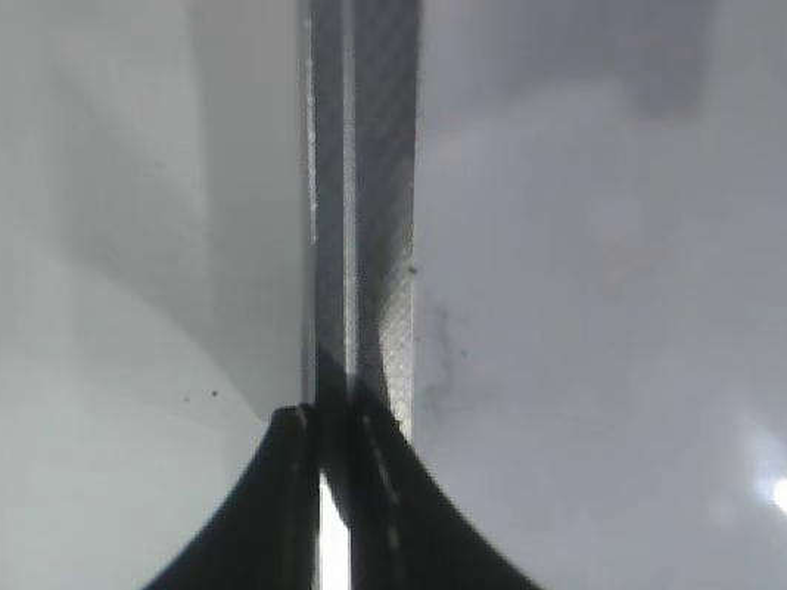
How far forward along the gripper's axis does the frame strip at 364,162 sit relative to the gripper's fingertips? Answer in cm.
0.9
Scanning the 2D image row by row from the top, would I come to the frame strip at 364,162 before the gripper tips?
yes
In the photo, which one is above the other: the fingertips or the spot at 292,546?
the fingertips
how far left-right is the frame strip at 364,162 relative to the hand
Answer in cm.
right: 0.4
